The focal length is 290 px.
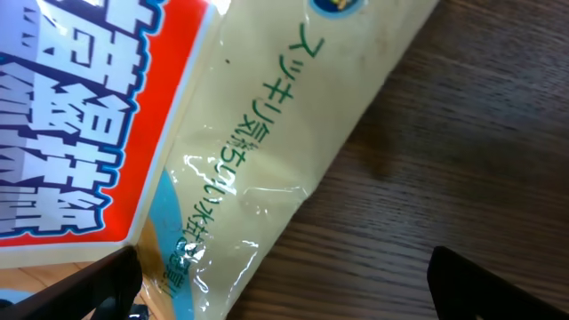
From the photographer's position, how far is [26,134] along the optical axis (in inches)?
2.52

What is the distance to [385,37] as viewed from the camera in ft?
0.266

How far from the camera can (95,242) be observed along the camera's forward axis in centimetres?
9.1

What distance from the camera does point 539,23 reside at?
0.085 m

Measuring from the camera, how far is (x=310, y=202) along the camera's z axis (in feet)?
0.374

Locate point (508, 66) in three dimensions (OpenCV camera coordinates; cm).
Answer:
(7.1, -3.0, 9.1)

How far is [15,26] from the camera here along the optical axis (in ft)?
0.174

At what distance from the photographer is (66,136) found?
6.8 cm

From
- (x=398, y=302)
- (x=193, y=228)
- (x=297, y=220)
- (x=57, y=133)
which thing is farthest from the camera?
(x=398, y=302)

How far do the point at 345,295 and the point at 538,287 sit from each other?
97 millimetres

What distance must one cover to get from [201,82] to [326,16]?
0.036 meters

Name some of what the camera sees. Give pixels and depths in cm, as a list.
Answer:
- bare table (462,160): 10.7 cm

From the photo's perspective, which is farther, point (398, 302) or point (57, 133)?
point (398, 302)

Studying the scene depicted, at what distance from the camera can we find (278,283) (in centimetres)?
13.6

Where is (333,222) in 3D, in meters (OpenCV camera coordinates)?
(0.020, 0.026, 0.119)

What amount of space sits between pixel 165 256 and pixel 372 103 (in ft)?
0.285

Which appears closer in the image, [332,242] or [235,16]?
[235,16]

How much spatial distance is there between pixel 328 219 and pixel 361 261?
0.031 m
